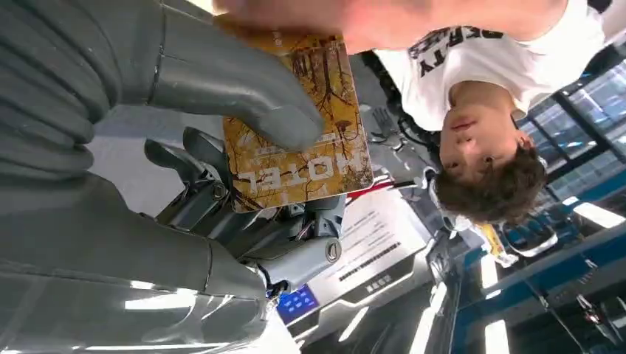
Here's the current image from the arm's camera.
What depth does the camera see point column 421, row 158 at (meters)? 1.88 meters.
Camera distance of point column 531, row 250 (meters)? 1.70 meters.
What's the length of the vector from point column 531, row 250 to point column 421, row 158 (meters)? 0.75 meters.
